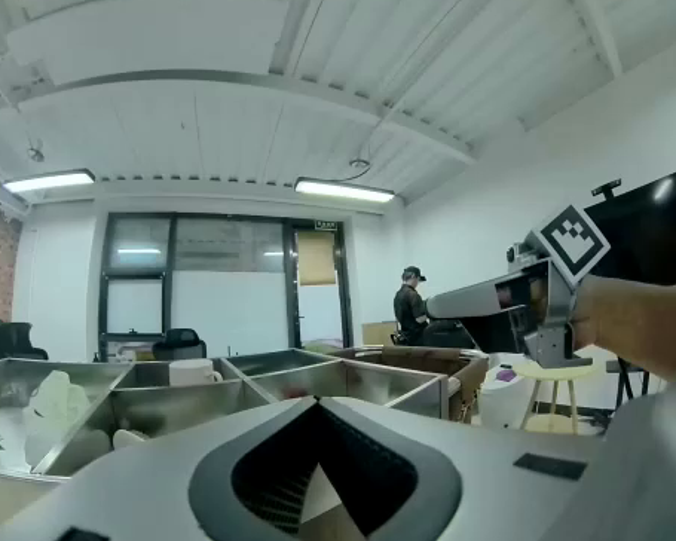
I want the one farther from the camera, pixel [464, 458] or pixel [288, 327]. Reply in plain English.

Out of pixel [464, 458] and pixel [288, 327], the one further from the camera is pixel [288, 327].

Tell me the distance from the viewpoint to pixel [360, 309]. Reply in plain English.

The camera is separated from pixel [360, 309] by 3.20 meters.

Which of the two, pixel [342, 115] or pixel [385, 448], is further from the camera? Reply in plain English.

Comparing pixel [385, 448] and pixel [342, 115], the more distant object is pixel [342, 115].

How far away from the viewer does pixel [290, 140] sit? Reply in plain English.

Along the camera's viewing axis, pixel [290, 140] is 2.19 meters out.

